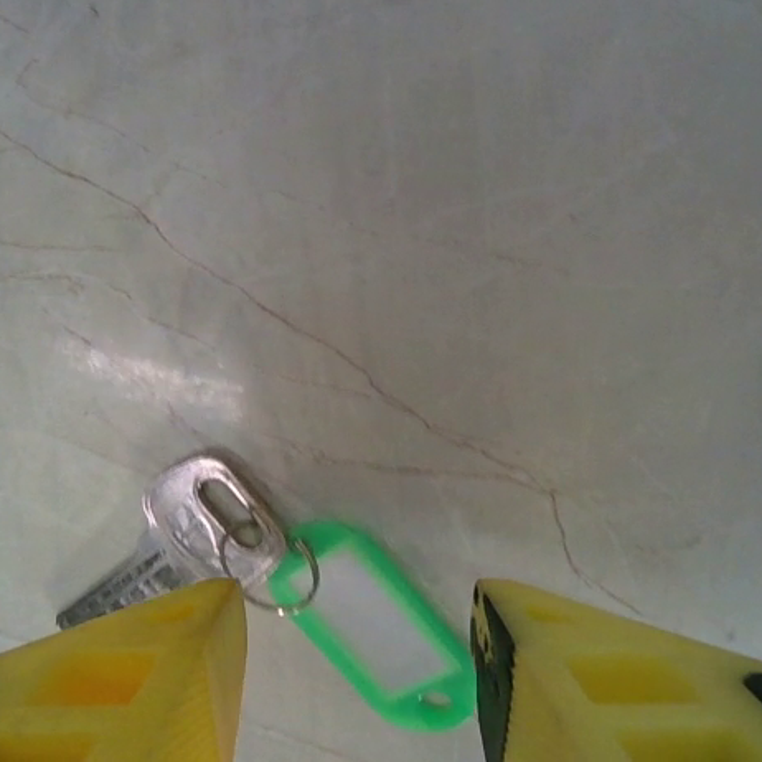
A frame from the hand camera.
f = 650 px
A puck slides from the silver key at x=198, y=523 horizontally toward the right border of the image. Will it go over the image's central vertical line?
Answer: Yes
Would turning the camera to the left make the silver key at x=198, y=523 drift toward the edge of the frame?
Answer: No
